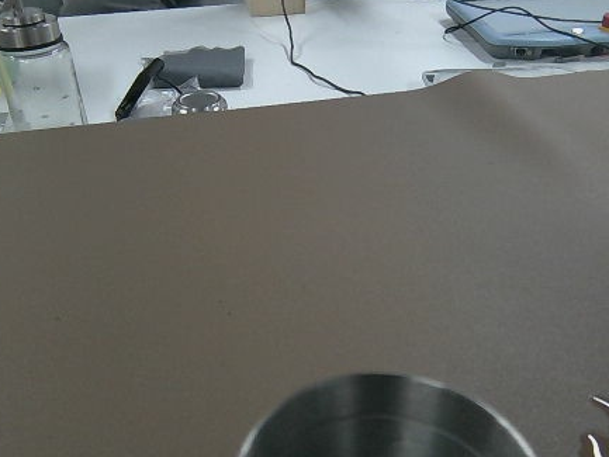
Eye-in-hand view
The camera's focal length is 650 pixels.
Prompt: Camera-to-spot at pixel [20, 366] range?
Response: About 0.298m

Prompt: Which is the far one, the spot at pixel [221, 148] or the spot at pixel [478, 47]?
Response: The spot at pixel [478, 47]

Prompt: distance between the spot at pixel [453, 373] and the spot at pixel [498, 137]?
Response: About 0.239m

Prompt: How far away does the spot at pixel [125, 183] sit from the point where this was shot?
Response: About 0.429m

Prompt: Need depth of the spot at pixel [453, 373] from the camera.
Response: About 0.288m

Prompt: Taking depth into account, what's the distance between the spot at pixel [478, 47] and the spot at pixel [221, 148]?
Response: About 0.603m

